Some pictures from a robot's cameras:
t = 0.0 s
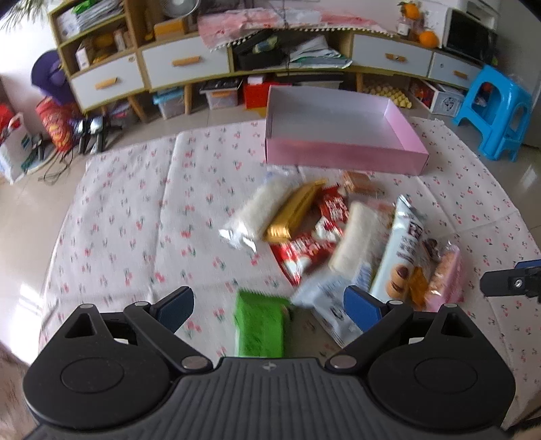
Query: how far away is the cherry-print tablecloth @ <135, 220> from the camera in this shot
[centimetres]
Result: 31.0
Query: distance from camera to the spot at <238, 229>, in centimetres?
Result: 28.4
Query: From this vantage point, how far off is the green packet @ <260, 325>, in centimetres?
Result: 18.9
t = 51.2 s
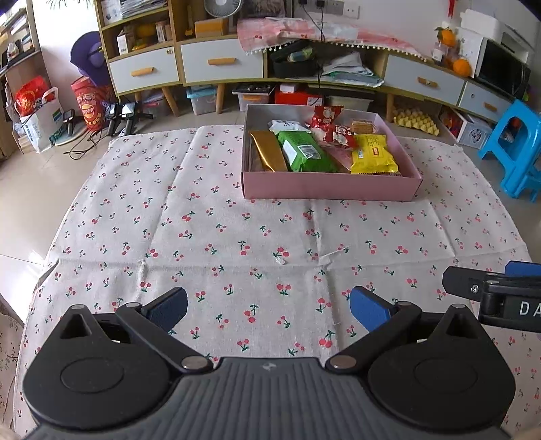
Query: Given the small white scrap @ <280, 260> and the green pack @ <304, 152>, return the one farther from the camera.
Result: green pack
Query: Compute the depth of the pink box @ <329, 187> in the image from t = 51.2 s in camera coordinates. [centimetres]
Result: 31.1
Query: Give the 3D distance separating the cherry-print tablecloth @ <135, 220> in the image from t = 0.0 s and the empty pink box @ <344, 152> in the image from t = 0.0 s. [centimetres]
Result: 30.5
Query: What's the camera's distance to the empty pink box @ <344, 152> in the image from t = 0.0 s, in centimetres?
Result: 33.1
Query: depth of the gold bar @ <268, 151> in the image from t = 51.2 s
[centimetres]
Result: 33.2
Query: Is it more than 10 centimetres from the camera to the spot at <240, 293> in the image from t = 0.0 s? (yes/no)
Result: yes
